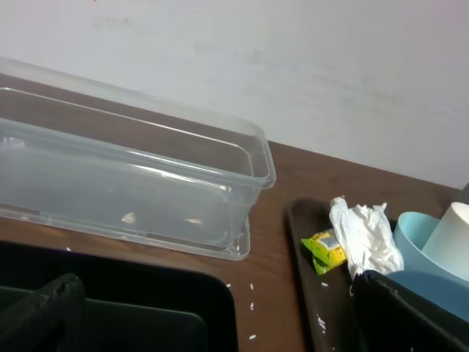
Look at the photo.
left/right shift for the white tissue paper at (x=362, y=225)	Right 169 millimetres
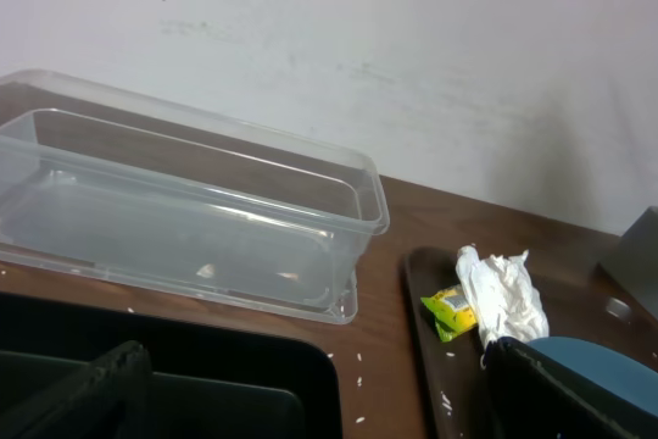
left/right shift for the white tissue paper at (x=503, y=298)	Right 171 millimetres
